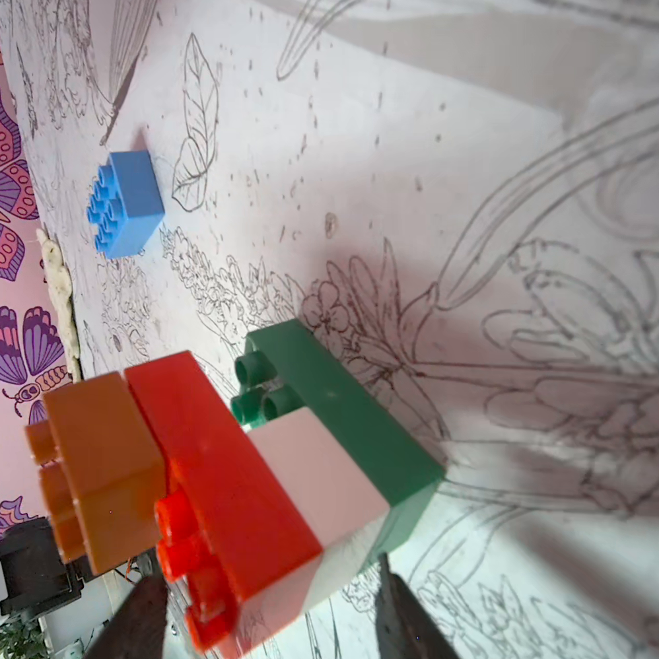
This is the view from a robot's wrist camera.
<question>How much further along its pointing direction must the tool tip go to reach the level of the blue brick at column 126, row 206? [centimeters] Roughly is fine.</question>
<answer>Roughly 16 centimeters ahead of the tips.</answer>
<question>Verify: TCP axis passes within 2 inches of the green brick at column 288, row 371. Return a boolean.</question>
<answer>True</answer>
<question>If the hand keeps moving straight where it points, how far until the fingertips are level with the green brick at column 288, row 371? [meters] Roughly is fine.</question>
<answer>About 0.05 meters along the axis.</answer>
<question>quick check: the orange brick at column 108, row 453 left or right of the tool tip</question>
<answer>That's left.</answer>
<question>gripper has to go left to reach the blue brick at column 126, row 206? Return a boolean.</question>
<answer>True</answer>
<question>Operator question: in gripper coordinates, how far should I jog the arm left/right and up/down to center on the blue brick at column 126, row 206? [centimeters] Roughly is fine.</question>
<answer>The gripper should go 7 centimeters left and 5 centimeters up.</answer>
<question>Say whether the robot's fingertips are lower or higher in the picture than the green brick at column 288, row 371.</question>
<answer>The robot's fingertips are lower in the picture.</answer>
